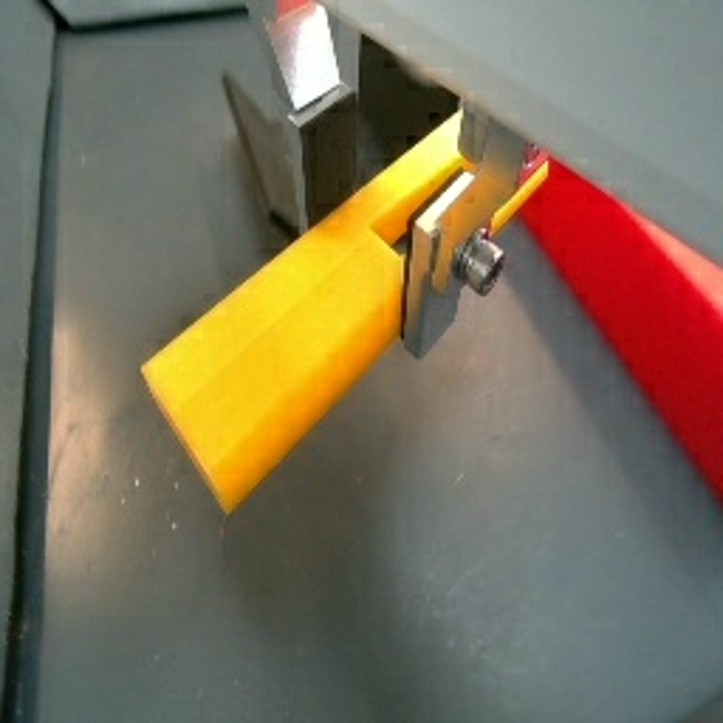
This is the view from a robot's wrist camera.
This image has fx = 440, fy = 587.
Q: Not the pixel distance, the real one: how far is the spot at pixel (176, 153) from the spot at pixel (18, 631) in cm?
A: 23.6
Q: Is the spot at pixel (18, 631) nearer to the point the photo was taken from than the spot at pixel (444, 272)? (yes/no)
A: no
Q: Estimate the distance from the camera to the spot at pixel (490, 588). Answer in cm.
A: 17.0
